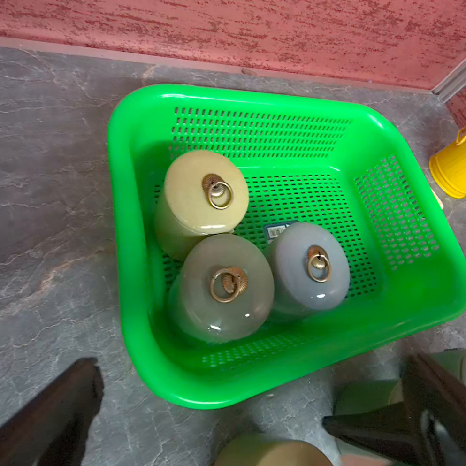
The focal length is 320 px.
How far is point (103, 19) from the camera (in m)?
0.428
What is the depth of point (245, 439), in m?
0.269
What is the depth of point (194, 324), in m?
0.241
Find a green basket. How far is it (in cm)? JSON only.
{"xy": [326, 161], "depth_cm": 48.9}
